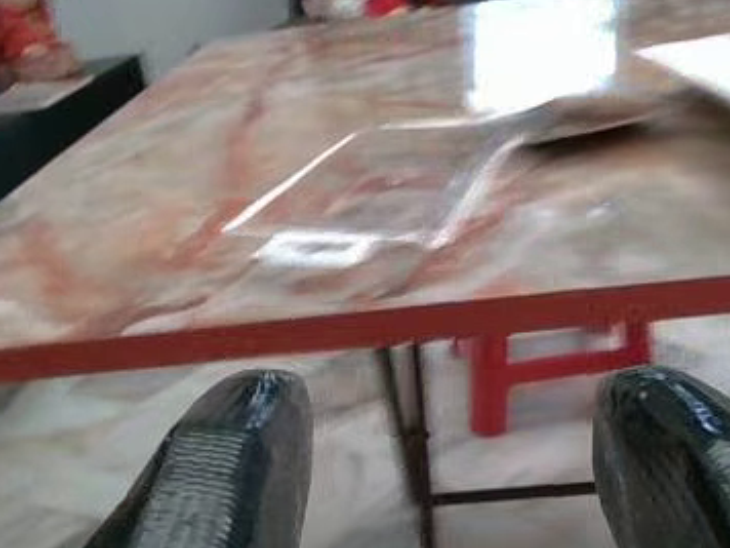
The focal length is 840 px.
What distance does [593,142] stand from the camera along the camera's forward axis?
48.4cm

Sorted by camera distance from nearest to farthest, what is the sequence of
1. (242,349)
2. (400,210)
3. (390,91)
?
(242,349) → (400,210) → (390,91)

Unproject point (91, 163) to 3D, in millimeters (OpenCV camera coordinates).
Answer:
(-197, -79, 612)

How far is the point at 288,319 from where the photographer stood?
346mm

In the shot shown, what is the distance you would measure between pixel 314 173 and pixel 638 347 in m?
1.010

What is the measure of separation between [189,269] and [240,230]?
1.79 inches

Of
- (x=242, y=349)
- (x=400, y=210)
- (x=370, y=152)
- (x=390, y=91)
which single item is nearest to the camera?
(x=242, y=349)

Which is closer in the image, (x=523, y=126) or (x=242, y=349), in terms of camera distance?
(x=242, y=349)

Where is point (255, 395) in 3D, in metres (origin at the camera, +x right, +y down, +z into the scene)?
(-0.011, 0.012, 0.083)

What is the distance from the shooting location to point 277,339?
353mm

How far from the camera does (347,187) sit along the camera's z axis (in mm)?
472

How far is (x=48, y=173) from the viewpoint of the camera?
607 mm

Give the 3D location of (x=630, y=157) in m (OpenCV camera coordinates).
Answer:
(0.145, -0.064, 0.455)

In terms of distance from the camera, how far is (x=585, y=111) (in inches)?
19.14

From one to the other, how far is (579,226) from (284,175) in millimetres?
204

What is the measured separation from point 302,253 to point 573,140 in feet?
0.640

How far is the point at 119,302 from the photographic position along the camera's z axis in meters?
0.374

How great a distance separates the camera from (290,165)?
20.88 inches

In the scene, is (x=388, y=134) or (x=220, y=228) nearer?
(x=220, y=228)

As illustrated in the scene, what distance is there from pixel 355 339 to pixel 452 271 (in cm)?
5.0

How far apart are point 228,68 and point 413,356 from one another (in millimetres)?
358

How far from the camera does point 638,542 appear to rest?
87 mm

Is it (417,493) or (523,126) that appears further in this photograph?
(417,493)
